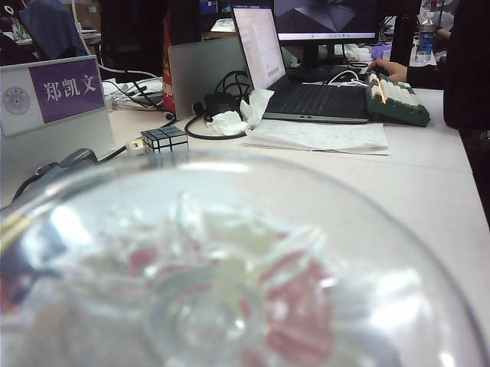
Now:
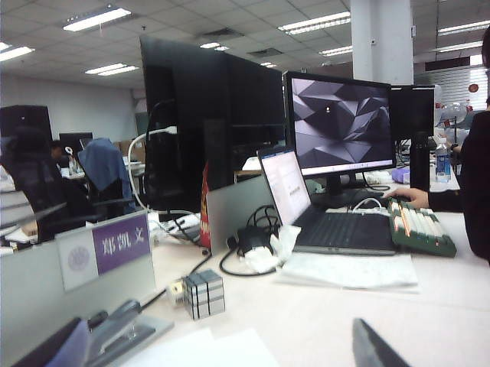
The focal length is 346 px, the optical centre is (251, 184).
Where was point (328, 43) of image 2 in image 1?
out of view
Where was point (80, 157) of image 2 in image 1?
[22, 17]
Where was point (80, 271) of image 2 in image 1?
[20, 115]
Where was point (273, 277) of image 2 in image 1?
[242, 139]
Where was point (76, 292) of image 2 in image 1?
[20, 139]
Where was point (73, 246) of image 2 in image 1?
[7, 86]
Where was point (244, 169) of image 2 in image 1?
[213, 30]
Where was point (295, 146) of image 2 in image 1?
[273, 4]
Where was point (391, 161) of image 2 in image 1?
[374, 35]
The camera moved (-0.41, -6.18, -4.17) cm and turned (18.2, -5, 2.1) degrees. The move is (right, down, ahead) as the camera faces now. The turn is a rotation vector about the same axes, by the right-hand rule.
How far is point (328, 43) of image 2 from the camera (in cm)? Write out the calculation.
Match in image 1: out of view, so can't triangulate
Depth ≈ 573.1 cm
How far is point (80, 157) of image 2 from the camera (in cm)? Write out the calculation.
Match in image 1: (22, 17)
Lens distortion: small
Without the rotation = (22, 17) rotated by (-18.2, 5, -2.1) degrees = (77, 149)
Parallax in y = 149 − 157 = -8 px, too small to triangulate
Depth ≈ 325.2 cm
